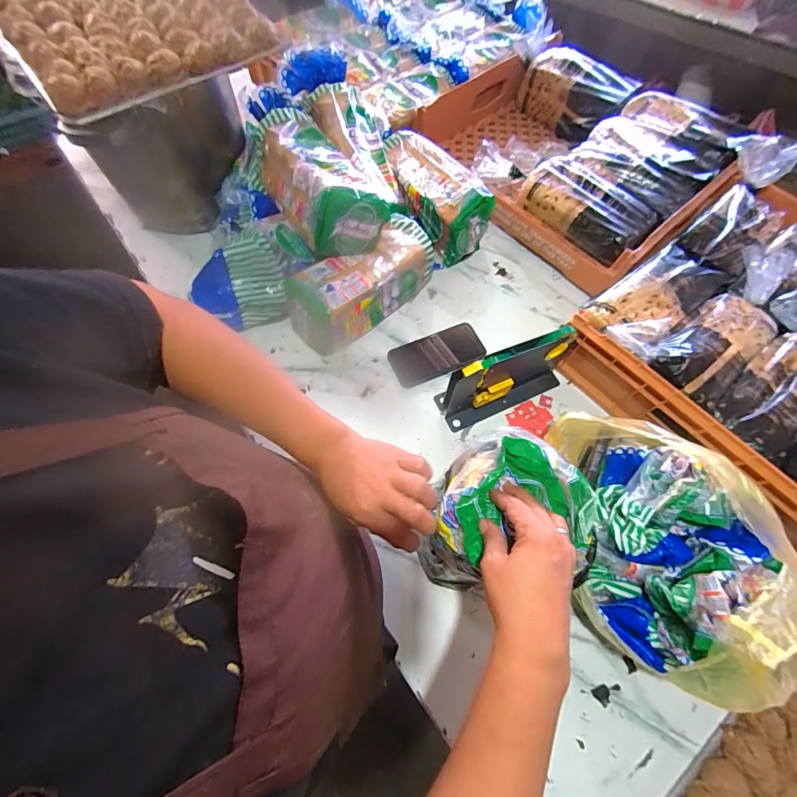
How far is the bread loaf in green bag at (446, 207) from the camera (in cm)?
77.5
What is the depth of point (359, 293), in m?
0.636
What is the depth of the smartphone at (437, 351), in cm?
69.4
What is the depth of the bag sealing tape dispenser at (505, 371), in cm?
60.8
